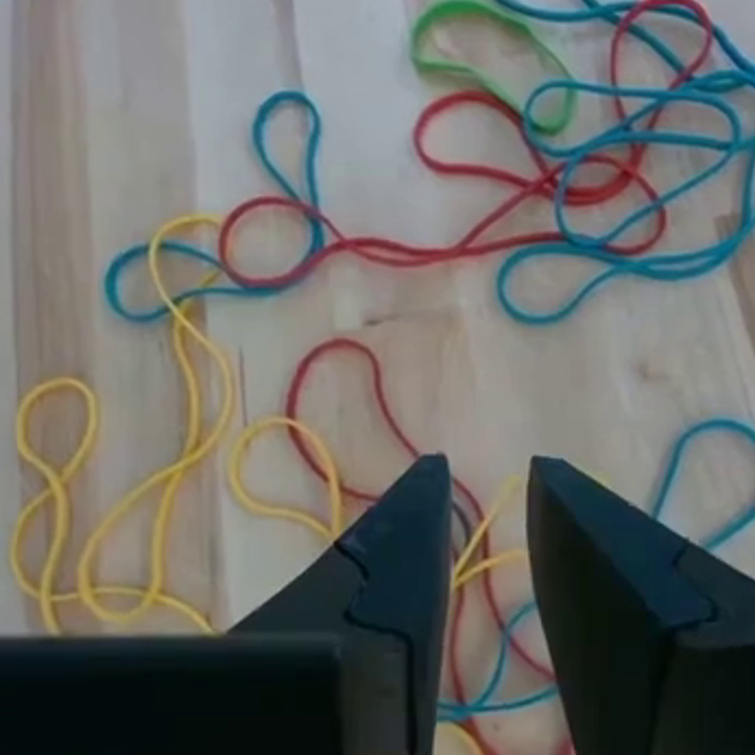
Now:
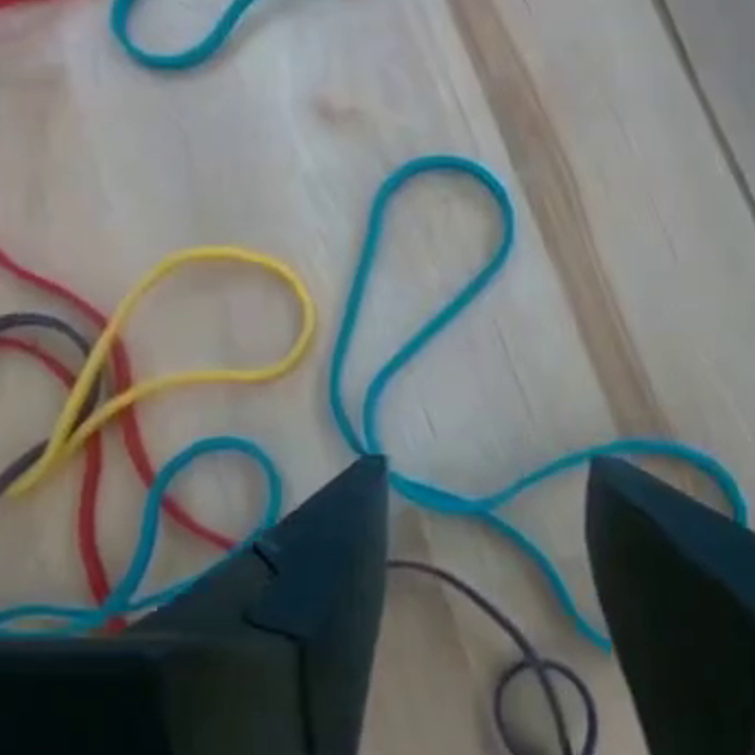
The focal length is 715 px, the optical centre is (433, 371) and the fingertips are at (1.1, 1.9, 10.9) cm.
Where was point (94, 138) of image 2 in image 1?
[477, 366]
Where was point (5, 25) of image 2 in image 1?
[420, 274]
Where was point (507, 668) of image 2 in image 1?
out of view
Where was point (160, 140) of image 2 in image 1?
[523, 375]
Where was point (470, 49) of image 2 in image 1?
[753, 340]
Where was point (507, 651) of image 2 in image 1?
out of view
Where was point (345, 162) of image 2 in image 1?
[655, 412]
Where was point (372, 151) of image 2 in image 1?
[675, 407]
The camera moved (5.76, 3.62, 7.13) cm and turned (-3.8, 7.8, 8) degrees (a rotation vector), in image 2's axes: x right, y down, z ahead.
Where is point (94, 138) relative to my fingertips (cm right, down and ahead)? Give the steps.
In image 1: (477, 366)
Lens distortion: small
Corrected for the turn = (477, 366) rotated by (3.8, -7.8, -8) degrees = (375, 319)
Shift in x = 375 − 94 = 281 px
Pixels from centre = 375 − 433 = -58 px
Depth = (focal length × move right − pixels from centre × move ahead) ÷ shift = (715 × 5.76 − (-58) × 7.13) ÷ 281 = (4118.4 − (-413.54)) ÷ 281 = 4531.94 ÷ 281 = 16.1 cm
Right of the camera = (x − centre x) × depth ÷ focal length = (94 − 433) × 16.1 ÷ 715 = -7.6 cm
Down from the camera = (y − centre y) × depth ÷ focal length = (138 − 371) × 16.1 ÷ 715 = -5.2 cm
From the fingertips = (right, down, depth) − fingertips = (-7.6, -5.2, 16.1) − (1.1, 1.9, 10.9) = (-8.7, -7.1, 5.2) cm
Between the fingers? no
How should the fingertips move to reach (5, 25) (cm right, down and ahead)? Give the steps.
In image 1: (420, 274)
Lens distortion: small
Corrected for the turn = (420, 274) rotated by (3.8, -7.8, -8) degrees = (304, 233)
Shift in x = 304 − 5 = 299 px
Pixels from centre = 304 − 433 = -129 px
Depth = (focal length × move right − pixels from centre × move ahead) ÷ shift = (715 × 5.76 − (-129) × 7.13) ÷ 299 = (4118.4 − (-919.77)) ÷ 299 = 5038.17 ÷ 299 = 16.9 cm
Right of the camera ≈ -10.3 cm
Down from the camera ≈ -8.3 cm
From the fingertips = (right, down, depth) − fingertips = (-10.3, -8.3, 16.9) − (1.1, 1.9, 10.9) = (-11.4, -10.2, 6.0) cm
Between the fingers? no
